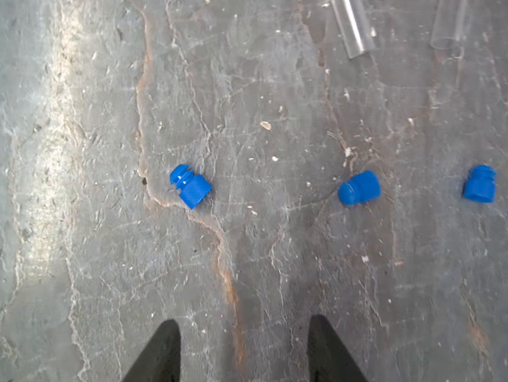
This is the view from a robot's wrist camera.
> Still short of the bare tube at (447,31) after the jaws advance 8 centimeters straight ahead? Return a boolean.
true
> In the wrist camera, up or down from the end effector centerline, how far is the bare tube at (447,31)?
Roughly 7.7 centimeters up.
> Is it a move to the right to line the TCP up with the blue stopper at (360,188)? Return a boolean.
true
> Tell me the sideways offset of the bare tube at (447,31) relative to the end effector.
Best guess: 13.6 centimeters to the right.
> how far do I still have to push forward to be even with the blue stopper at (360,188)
That'd be 9.0 centimeters.
